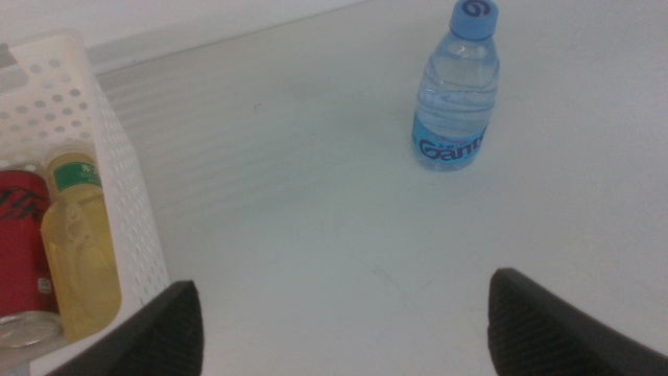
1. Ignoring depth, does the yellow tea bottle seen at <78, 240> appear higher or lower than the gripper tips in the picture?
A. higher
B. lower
A
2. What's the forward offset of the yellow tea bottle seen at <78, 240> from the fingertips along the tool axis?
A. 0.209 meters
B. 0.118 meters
A
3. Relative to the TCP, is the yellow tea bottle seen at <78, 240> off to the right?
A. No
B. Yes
A
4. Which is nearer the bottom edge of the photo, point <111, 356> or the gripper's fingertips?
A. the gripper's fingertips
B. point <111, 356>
B
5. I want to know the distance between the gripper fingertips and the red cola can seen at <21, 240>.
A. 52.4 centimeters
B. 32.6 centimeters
B
